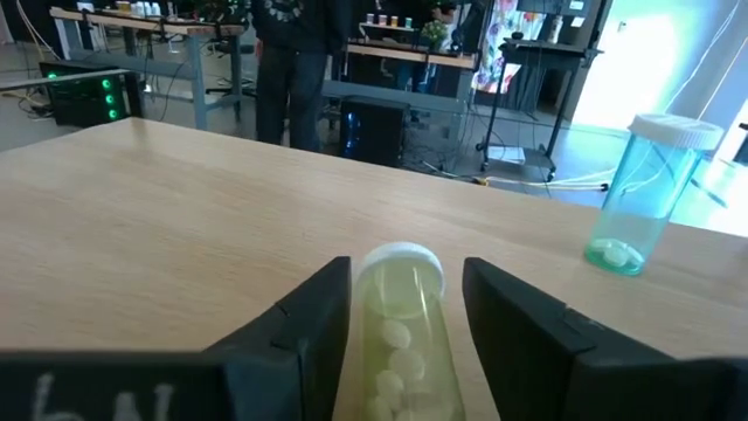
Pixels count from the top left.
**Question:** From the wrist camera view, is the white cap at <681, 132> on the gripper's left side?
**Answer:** no

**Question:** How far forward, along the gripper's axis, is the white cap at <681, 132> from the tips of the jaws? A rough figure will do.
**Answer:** approximately 0.04 m

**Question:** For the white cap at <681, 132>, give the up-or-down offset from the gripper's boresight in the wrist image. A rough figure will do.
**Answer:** up: 0.04 m

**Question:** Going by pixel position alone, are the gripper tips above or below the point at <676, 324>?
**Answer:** above

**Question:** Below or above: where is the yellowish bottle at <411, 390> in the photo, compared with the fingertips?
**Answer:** below

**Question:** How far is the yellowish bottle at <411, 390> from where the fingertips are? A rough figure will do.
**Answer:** approximately 0.03 m

